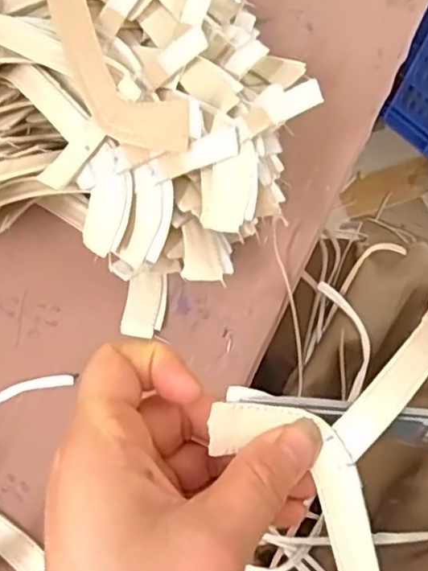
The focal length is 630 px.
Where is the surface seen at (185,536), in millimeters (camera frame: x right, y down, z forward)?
(-9, 74, 193)

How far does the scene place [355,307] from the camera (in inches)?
16.23

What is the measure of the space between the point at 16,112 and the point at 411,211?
94.7 centimetres

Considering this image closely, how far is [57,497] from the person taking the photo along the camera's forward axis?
20.1 cm

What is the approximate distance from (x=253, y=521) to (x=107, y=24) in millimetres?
258

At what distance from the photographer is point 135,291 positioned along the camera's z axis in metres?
0.360

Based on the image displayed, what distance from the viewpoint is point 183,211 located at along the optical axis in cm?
33.0

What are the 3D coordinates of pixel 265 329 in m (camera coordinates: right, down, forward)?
(0.028, 0.024, 0.361)

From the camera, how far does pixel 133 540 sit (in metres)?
0.190

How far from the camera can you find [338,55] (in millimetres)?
415

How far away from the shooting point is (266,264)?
1.218 feet

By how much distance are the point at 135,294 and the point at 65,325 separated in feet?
0.144

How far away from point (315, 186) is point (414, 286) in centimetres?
10.1

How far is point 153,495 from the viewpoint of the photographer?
20.0 centimetres

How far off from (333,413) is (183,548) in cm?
7.6

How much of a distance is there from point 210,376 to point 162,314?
4.4 centimetres

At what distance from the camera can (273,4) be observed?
16.67 inches

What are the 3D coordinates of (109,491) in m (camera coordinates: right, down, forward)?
(-0.033, 0.063, 0.196)
